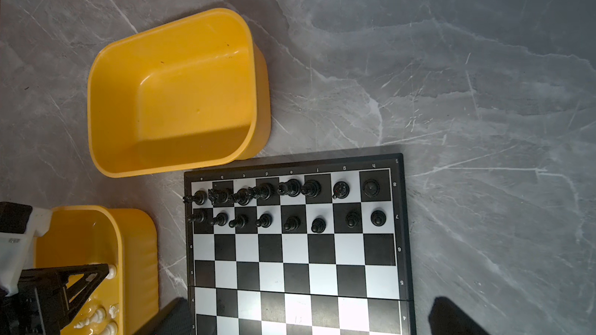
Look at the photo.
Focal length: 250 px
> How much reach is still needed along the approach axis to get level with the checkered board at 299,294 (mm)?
135
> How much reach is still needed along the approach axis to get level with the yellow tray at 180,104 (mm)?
303
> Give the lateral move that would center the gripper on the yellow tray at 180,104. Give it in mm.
left 182
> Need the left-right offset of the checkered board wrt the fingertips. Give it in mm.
left 9
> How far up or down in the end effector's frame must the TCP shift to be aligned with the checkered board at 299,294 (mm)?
down 165
